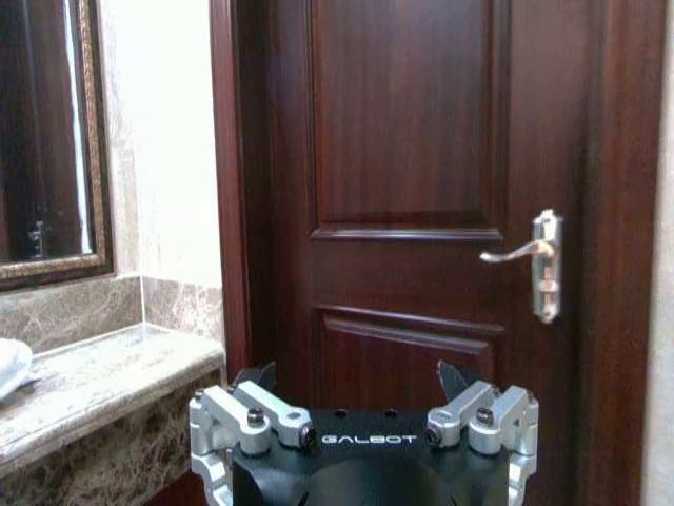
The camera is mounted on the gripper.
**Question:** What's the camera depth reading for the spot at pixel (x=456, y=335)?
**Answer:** About 27.3 inches.

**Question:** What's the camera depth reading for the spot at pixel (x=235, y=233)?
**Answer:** About 32.6 inches.

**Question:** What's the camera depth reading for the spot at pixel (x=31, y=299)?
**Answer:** About 32.6 inches.

